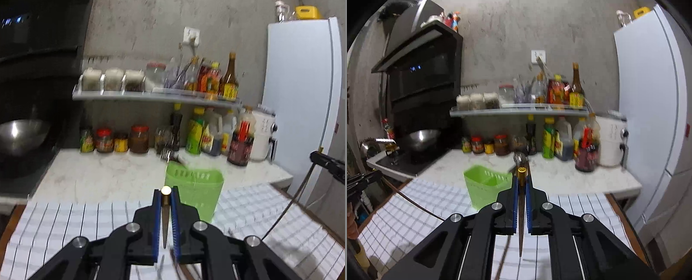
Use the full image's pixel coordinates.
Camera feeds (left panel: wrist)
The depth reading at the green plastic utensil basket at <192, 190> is 37.2 centimetres.
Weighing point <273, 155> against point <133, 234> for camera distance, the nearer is point <133, 234>.
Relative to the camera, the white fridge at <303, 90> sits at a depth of 70.6 centimetres.
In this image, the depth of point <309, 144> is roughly 68.6 centimetres.
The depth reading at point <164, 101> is 82.9 centimetres.
